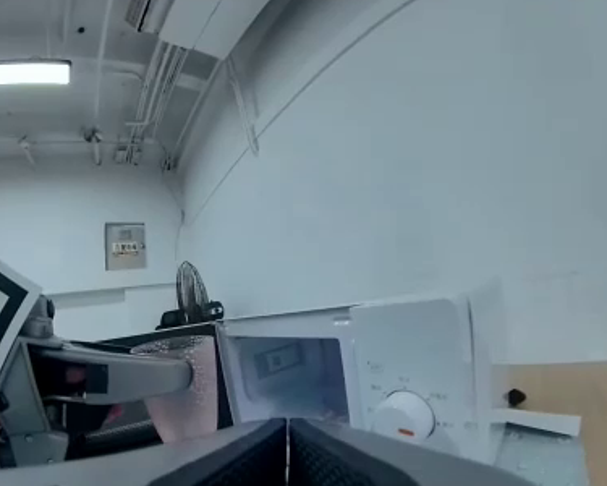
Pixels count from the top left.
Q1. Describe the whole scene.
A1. A white microwave-like appliance with a round dial stands in front of a large pale wall, with dark gripper fingers at the bottom edge. To its left are a grey mechanical arm-like part, a pinkish translucent object and a black fan. Pipes and a bright light run along the ceiling, and a small panel is mounted on the far wall.

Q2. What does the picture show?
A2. A gripper's view of a white microwave-like appliance in a pale-walled room, with grey machinery and a black fan to the left.

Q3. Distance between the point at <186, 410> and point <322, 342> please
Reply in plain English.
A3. The segment joining the point at <186, 410> and point <322, 342> has a length of 1.5 feet.

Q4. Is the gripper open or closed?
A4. The gripper looks closed, with its fingers meeting at the bottom of the view.

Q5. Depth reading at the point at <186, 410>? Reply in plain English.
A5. The range from the camera to the point at <186, 410> is 0.5 feet.

